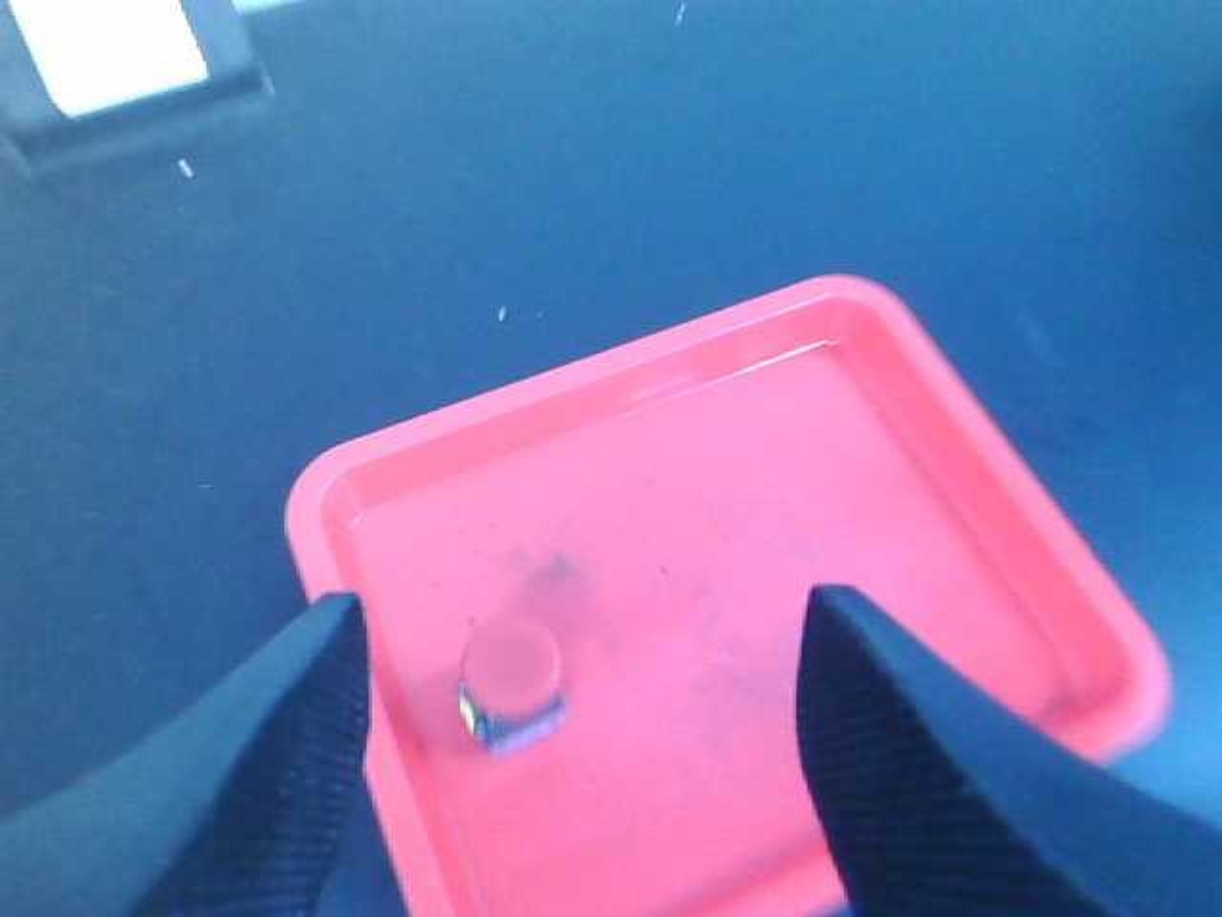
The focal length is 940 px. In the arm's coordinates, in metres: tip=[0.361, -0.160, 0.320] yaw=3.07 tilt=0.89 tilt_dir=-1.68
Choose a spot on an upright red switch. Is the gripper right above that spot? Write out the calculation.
Upright red switch: at (512, 682)
Spot straight below the gripper: (540, 863)
Gap right in the picture ≈ -0.013 m
Gap up in the picture ≈ 0.054 m
Picture right, in the arm's axes = (cos(yaw), sin(yaw)) = (cos(3.07), sin(3.07)) = (-0.997, 0.072)
Picture up, in the arm's axes = (-sin(yaw), cos(yaw)) = (-0.072, -0.997)
Move = gap right × picture right + gap up × picture up = -0.013 × (-0.997, 0.072) + 0.054 × (-0.072, -0.997) = (0.009, -0.055) m
Goal = tip + move = (0.361, -0.160) + (0.009, -0.055) = (0.370, -0.215) m
Distance to move = √(0.009² + (-0.055)²) = 0.056 m
Lined up (within 0.02 m)? 0.056 ≥ 0.02, so no
